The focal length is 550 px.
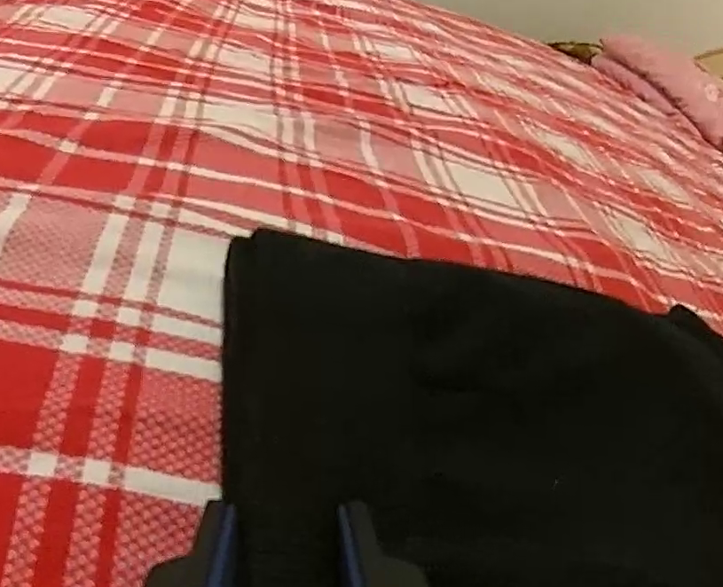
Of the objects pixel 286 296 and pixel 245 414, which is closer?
pixel 245 414

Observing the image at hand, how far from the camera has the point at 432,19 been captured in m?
1.024

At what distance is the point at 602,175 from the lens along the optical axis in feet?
1.656

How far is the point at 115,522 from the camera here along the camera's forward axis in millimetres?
106

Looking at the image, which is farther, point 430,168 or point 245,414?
point 430,168

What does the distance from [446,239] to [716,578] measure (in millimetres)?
200

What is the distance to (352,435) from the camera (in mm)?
139

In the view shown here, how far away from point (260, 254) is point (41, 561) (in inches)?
4.50

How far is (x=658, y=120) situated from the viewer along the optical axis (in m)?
1.121

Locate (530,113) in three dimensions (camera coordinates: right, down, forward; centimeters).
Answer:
(19.8, -21.2, 58.8)

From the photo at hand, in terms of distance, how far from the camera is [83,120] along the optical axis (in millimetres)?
243

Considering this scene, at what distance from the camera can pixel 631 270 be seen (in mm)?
340

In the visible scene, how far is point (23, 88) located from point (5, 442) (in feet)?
0.781

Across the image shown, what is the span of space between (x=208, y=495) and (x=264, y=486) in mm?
15

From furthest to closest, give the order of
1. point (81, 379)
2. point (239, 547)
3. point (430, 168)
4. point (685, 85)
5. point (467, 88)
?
1. point (685, 85)
2. point (467, 88)
3. point (430, 168)
4. point (81, 379)
5. point (239, 547)

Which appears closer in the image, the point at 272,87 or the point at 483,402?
the point at 483,402

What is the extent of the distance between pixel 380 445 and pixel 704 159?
46.50 inches

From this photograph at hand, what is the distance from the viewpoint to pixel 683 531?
0.167m

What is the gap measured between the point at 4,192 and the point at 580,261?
0.303m

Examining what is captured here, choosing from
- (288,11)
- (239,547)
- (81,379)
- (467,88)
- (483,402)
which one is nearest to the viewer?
(239,547)

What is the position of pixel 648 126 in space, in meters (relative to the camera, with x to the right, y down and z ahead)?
(0.597, -0.363, 0.980)

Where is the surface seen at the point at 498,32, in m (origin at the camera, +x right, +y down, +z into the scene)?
(0.374, -0.694, 1.289)

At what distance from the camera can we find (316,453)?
13.2 centimetres
